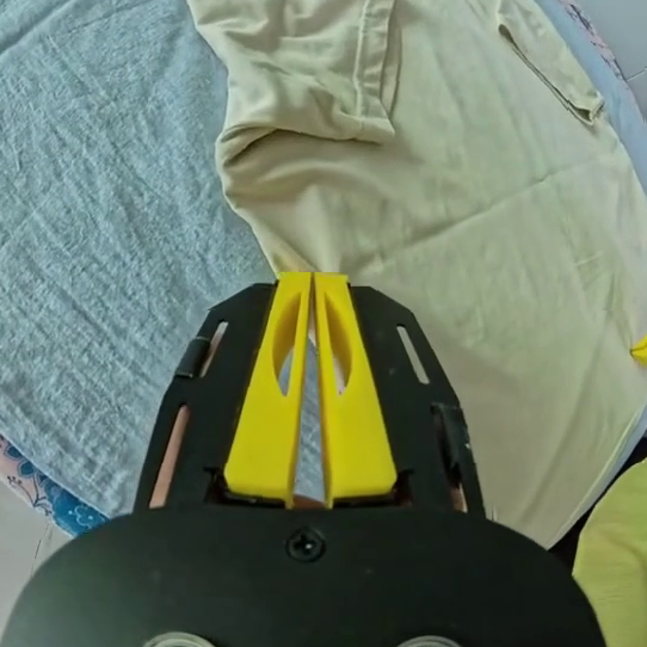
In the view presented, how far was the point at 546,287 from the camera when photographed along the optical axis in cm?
30.9

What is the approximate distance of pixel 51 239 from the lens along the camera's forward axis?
0.158 m

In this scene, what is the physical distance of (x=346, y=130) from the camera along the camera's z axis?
8.35 inches

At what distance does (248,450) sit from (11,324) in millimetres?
189

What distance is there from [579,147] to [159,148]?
21.33 inches

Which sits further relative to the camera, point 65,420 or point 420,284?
point 420,284

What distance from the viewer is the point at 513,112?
308mm

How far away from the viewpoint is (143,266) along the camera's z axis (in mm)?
180

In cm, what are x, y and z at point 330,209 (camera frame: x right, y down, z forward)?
(0.5, -7.4, 21.2)

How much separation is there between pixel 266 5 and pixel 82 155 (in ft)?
0.616

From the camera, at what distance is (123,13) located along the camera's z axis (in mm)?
163

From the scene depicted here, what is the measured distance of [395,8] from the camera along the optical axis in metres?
0.253

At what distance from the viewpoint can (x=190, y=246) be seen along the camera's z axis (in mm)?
191

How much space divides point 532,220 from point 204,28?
1.166ft

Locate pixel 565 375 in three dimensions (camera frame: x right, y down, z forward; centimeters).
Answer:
(26.8, 6.4, 32.0)

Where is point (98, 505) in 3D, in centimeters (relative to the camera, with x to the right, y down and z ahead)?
(-13.4, 11.6, 16.2)

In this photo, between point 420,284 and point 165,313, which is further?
point 420,284

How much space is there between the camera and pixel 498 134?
0.962 feet

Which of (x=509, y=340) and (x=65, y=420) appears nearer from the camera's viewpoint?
(x=65, y=420)

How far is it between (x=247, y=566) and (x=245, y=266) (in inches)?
6.88

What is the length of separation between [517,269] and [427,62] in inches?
8.82
